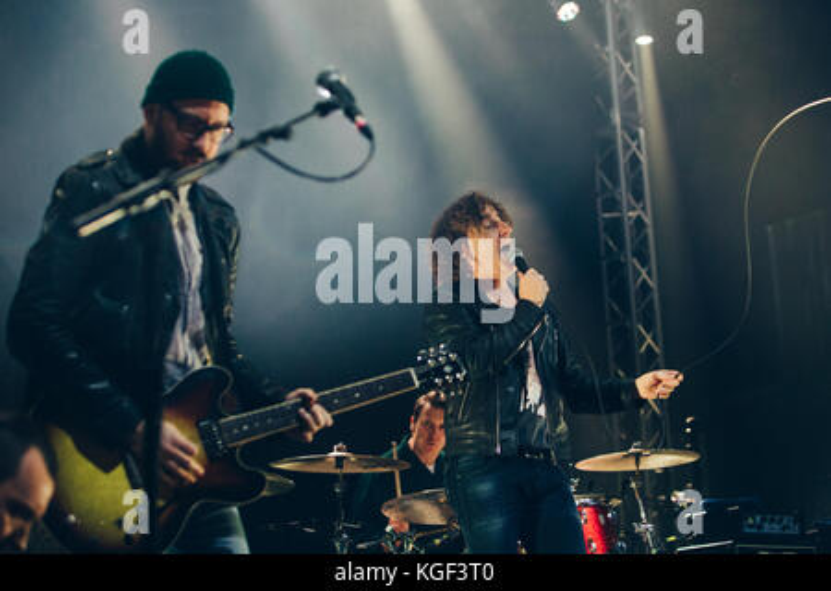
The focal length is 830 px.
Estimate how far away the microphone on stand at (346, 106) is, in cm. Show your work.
Edges: (322, 71), (373, 139)
True span ≈ 25.3 cm
Span in pixels = sqrt((373 - 322)^2 + (139 - 71)^2) = 85 px
Distance from the camera = focal length * true span / span in pixels = 830 * 25.3 / 85 = 247.0 cm
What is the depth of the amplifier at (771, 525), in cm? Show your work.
Edges: (741, 524), (801, 524)
True span ≈ 37.2 cm
Span in pixels = 801 - 741 = 60 px
Distance from the camera = focal length * true span / span in pixels = 830 * 37.2 / 60 = 514.6 cm
